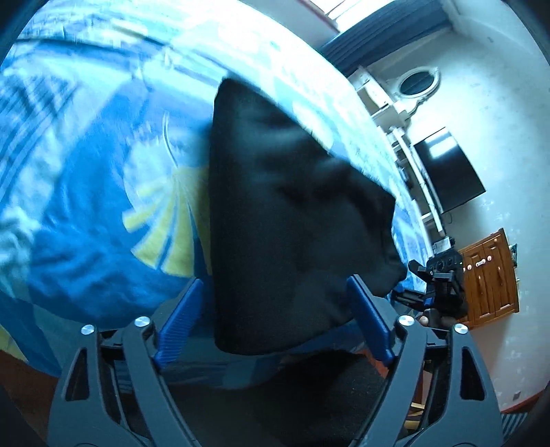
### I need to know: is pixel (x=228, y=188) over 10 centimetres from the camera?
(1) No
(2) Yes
(2) Yes

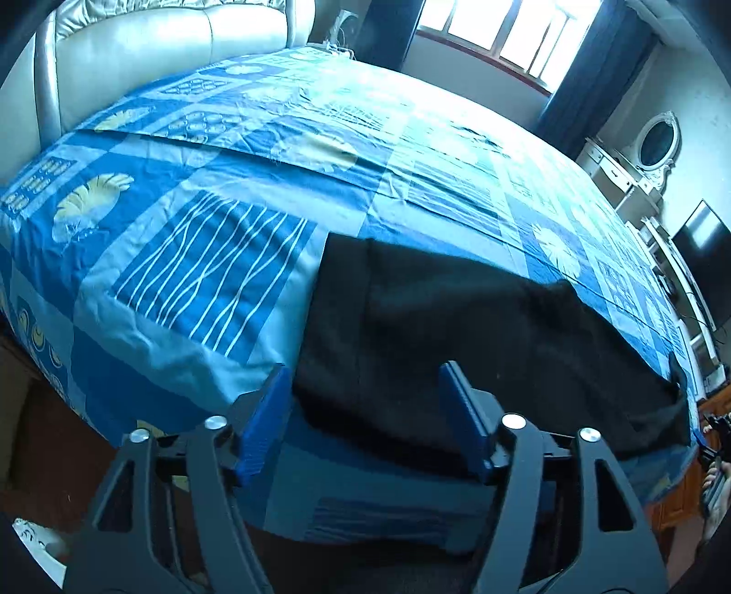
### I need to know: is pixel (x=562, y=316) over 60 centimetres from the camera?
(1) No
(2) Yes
(1) No

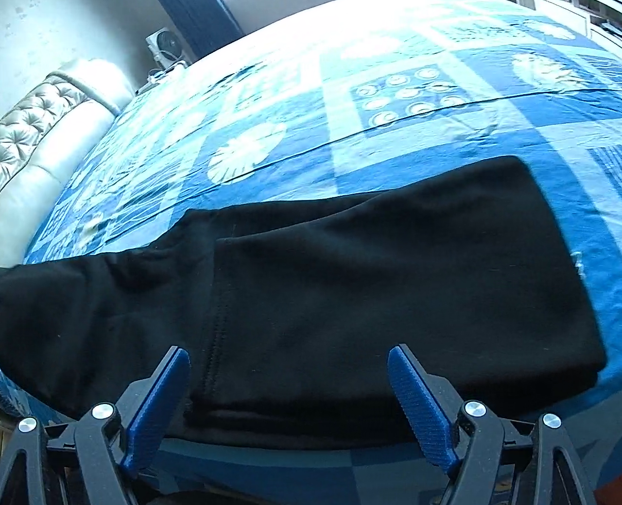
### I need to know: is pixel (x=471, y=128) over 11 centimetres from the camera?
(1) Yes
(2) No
(1) Yes

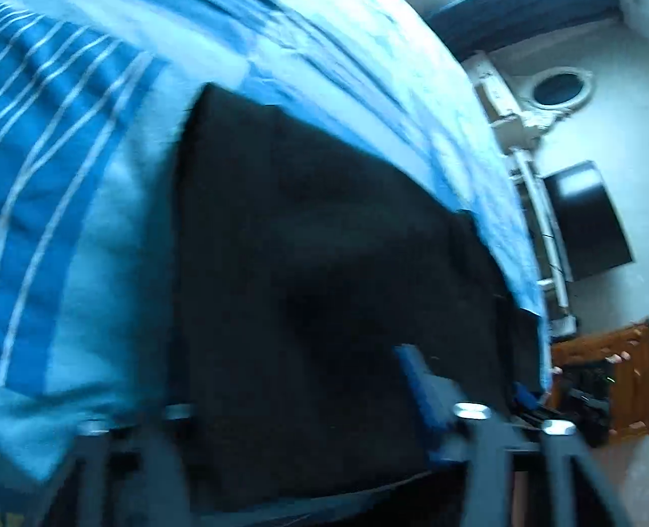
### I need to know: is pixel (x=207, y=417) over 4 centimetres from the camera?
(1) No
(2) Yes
(2) Yes

